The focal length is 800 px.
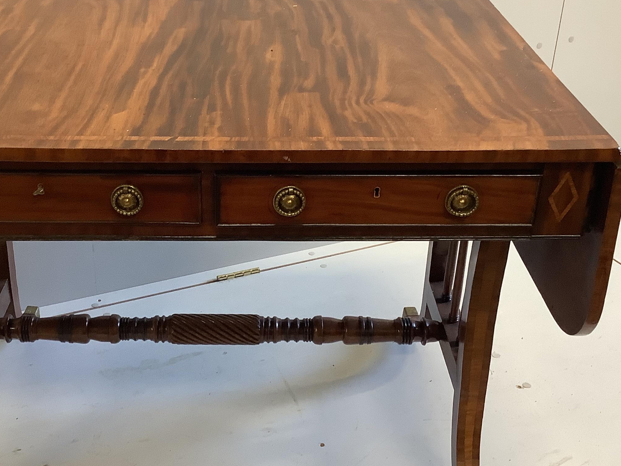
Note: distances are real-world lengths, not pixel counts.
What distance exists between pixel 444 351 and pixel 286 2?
784 mm

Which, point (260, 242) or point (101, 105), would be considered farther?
point (260, 242)

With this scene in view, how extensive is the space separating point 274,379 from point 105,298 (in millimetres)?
551

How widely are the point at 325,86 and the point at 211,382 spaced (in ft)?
2.88

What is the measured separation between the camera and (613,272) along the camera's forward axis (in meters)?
2.32

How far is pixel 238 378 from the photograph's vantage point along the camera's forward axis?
1847mm

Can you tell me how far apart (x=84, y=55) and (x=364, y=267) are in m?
1.21

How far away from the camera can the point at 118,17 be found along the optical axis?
1.43 meters

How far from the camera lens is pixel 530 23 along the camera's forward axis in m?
2.34

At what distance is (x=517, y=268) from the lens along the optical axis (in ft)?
7.78

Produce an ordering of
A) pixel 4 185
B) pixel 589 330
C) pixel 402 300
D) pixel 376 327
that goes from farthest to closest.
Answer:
pixel 402 300
pixel 376 327
pixel 589 330
pixel 4 185

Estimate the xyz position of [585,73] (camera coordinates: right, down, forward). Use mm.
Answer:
(838, -486, 2533)

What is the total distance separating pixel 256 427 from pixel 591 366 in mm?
822

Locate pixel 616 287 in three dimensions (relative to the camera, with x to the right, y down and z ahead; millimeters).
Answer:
(833, 150, 2263)

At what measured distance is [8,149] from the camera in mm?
998

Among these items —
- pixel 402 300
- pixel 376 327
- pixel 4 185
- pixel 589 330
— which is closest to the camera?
pixel 4 185

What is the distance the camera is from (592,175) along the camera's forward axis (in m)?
1.12

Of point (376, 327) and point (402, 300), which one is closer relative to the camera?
point (376, 327)

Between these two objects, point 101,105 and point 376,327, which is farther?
point 376,327

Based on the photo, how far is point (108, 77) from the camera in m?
1.20

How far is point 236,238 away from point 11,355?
1005 millimetres

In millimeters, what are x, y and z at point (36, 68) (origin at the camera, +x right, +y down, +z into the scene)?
(-424, -254, 1209)

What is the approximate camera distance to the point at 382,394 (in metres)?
1.82
